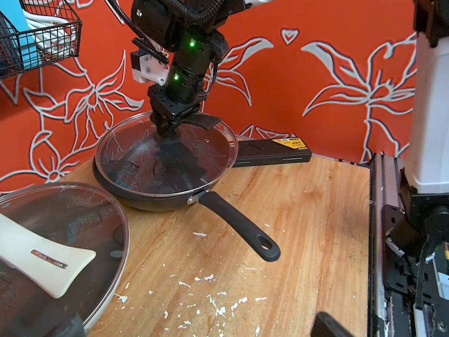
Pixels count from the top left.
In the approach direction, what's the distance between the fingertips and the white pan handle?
0.139m
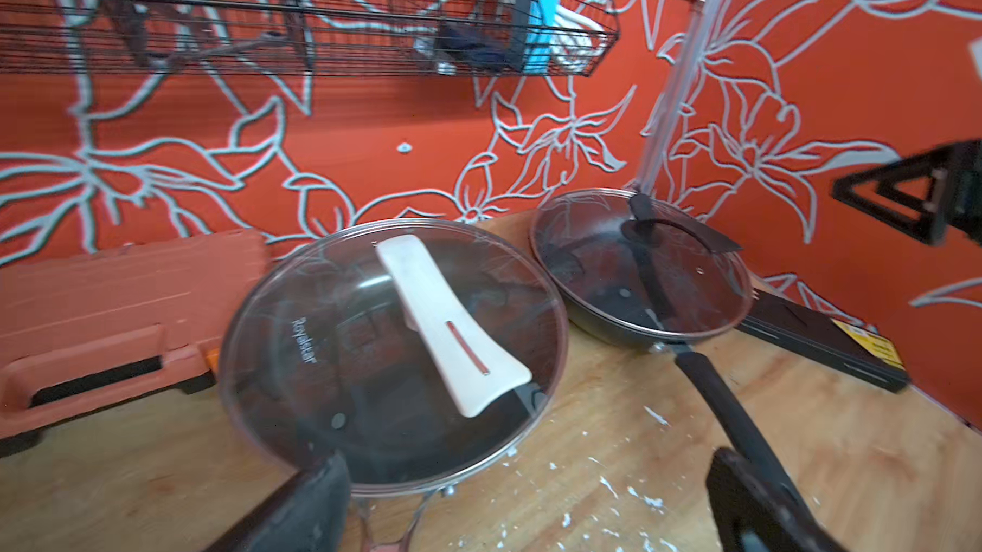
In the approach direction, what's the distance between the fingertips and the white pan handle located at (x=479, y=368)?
0.138m
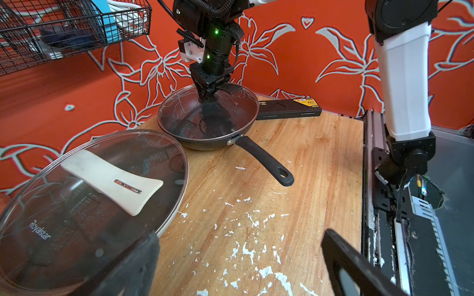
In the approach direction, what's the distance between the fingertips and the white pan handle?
0.131m
